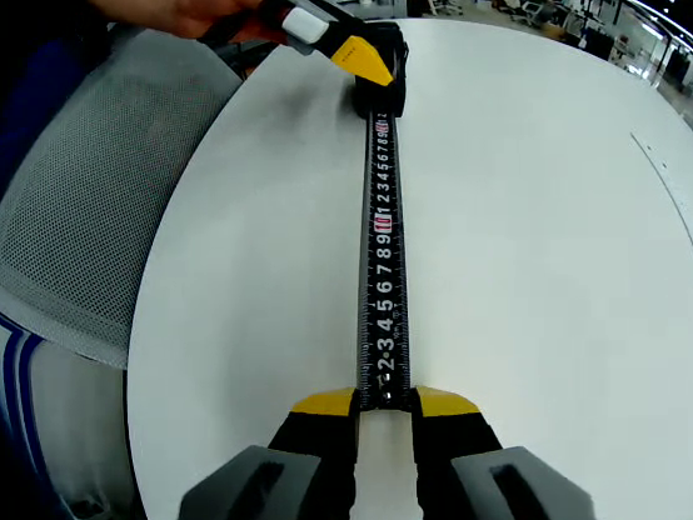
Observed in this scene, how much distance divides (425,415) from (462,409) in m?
0.014

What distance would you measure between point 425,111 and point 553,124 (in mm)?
146

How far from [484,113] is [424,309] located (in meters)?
0.209

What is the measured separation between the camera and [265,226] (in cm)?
19.0

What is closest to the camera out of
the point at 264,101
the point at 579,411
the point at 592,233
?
the point at 579,411

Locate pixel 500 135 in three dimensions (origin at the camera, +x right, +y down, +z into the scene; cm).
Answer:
(13.6, -11.5, 19.2)

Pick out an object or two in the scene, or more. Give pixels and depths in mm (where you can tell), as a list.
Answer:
- case (393, 99): 195 mm
- blade (380, 234): 147 mm
- grey mesh chair (81, 170)

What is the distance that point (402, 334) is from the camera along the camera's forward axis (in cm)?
12.2

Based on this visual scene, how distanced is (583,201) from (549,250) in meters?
0.071

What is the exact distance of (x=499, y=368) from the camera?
119mm

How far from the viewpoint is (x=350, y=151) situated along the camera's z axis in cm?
20.8

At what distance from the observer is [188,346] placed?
0.161m

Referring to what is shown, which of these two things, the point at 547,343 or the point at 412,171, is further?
the point at 412,171

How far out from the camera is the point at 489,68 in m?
0.256

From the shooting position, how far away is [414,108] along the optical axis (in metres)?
0.224

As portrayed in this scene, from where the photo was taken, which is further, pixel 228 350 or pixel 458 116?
pixel 458 116

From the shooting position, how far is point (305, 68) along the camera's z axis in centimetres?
31.8

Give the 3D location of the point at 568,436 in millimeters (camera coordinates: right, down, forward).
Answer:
(127, 106, 87)
